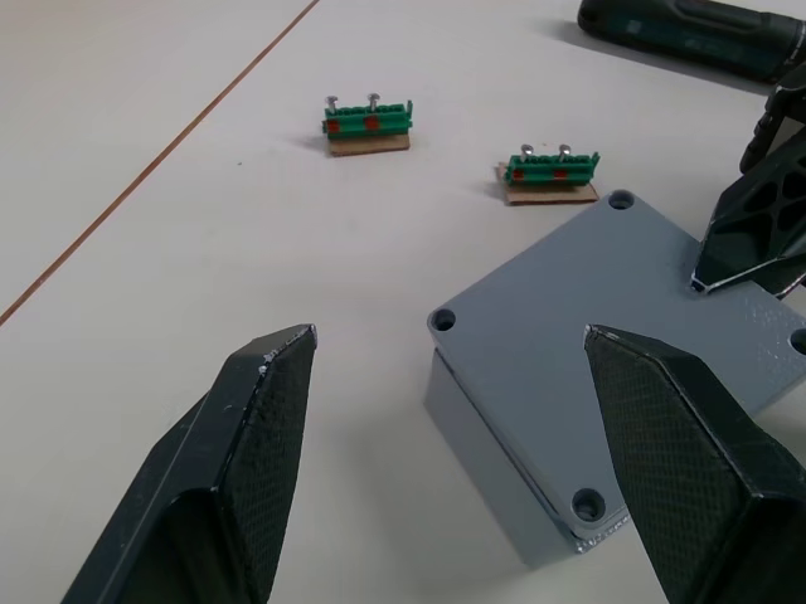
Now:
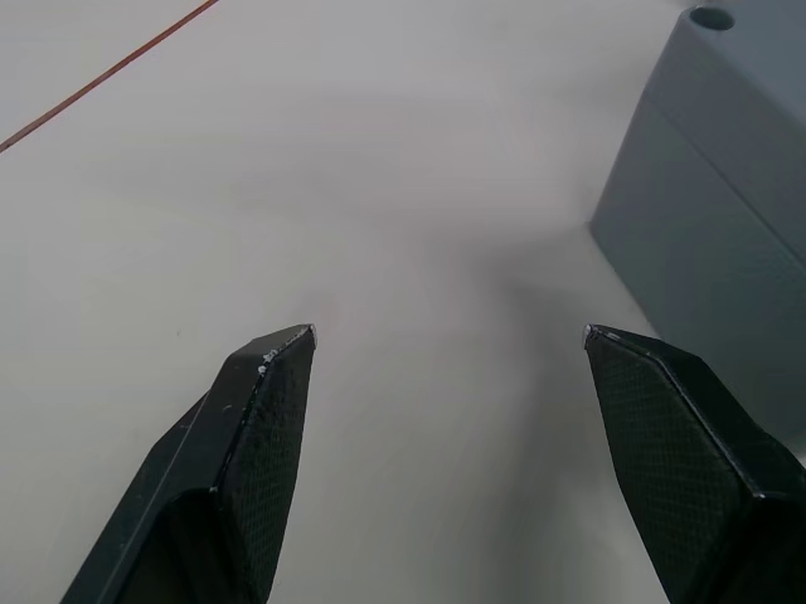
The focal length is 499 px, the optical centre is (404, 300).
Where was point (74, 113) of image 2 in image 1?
out of view
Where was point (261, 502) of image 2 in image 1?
on the gripper
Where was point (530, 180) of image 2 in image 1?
[378, 372]
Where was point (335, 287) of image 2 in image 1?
hidden
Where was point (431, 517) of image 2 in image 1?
out of view
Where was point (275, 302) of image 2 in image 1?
hidden
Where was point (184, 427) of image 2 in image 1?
on the gripper
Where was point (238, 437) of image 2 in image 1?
on the gripper
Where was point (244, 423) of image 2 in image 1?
on the gripper
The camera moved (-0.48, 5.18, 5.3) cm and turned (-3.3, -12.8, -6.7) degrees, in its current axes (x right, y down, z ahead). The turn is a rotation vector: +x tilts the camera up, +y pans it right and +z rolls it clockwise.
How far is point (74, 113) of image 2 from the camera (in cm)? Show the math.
In image 1: out of view, so can't triangulate
Estimated depth: about 16.5 cm
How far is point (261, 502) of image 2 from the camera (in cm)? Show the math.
In image 1: it moves with the camera, so can't triangulate
Estimated depth: about 6.4 cm
